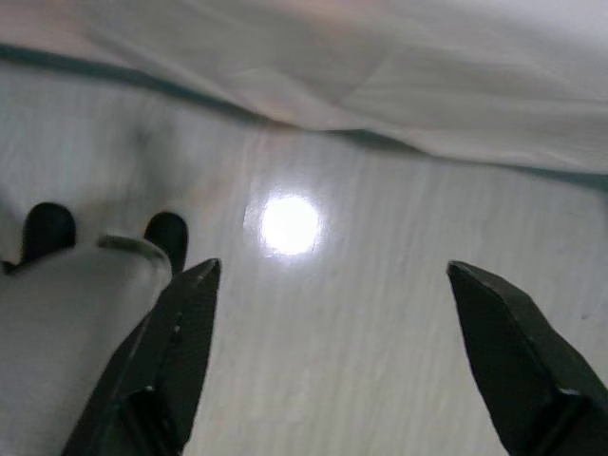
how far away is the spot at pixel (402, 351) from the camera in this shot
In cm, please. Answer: 68.5
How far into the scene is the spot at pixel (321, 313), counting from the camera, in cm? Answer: 65.7
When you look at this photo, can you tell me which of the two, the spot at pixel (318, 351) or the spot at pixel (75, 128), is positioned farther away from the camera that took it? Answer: spot at pixel (318, 351)
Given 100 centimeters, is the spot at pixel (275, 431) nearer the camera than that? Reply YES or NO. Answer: YES
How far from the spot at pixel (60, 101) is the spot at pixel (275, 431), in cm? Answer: 62.0
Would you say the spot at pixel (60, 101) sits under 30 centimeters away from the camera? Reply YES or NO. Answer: NO
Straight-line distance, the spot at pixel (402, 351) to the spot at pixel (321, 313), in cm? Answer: 16.5
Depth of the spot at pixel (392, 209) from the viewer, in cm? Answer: 65.6
